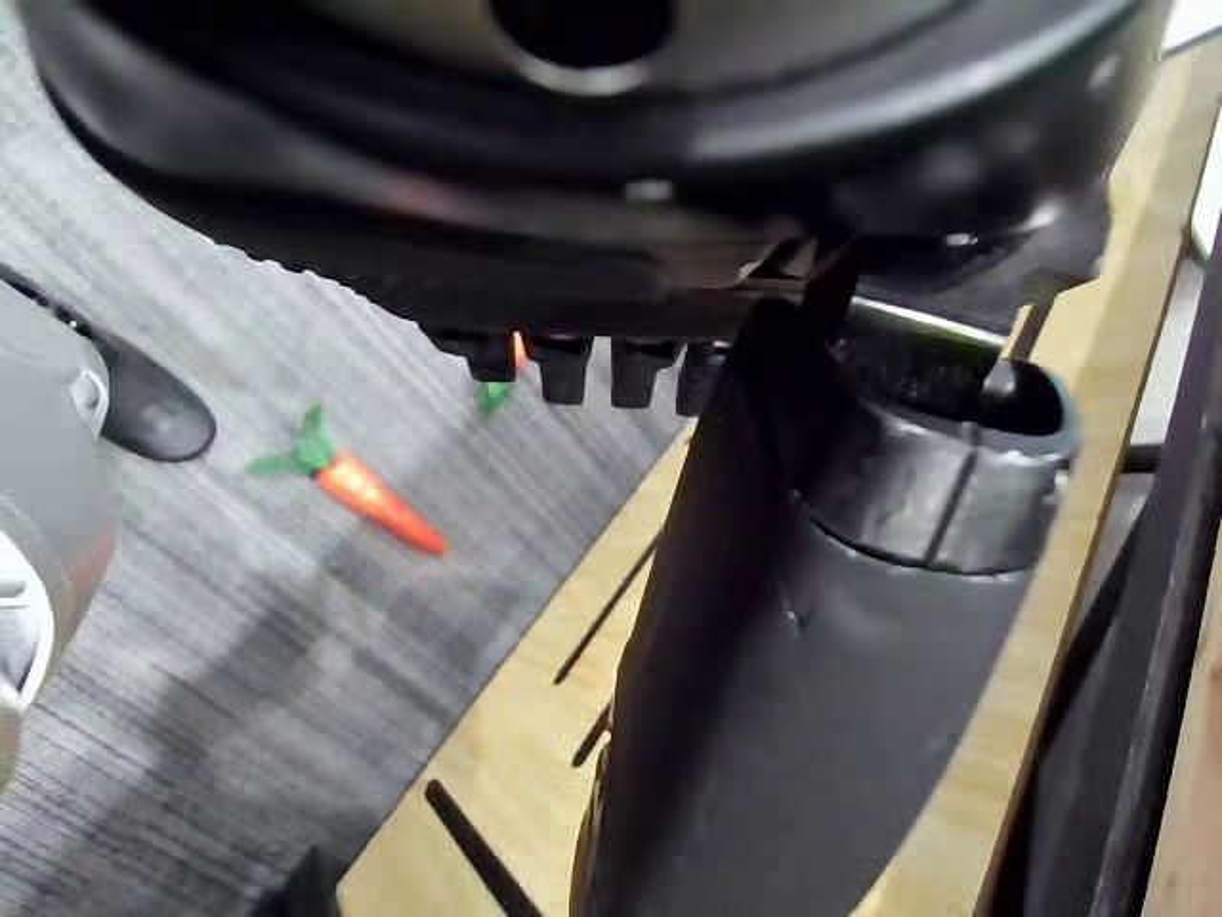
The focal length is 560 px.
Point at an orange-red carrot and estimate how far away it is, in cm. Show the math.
Pixel: (346, 478)
Edge pixels: (329, 466), (444, 552)
Span in the image = sqrt((444 - 329)^2 + (552 - 466)^2) = 144 px
Actual span: about 15.0 cm
Distance from the camera = focal length * actual span / span in the image = 560 * 15.0 / 144 = 58.3 cm
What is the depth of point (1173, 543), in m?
0.246
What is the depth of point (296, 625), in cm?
57.5
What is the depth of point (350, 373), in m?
0.599
